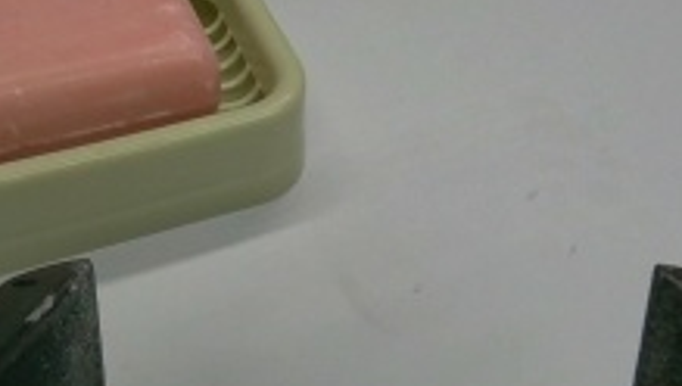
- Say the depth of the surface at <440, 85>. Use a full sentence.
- The range from the camera to the surface at <440, 85> is 246 mm.
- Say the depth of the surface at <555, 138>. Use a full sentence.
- The range from the camera to the surface at <555, 138> is 236 mm.
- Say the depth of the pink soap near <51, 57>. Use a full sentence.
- The range from the camera to the pink soap near <51, 57> is 164 mm.
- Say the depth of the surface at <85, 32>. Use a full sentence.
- The range from the camera to the surface at <85, 32> is 171 mm.
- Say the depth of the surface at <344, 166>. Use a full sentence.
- The range from the camera to the surface at <344, 166> is 215 mm.
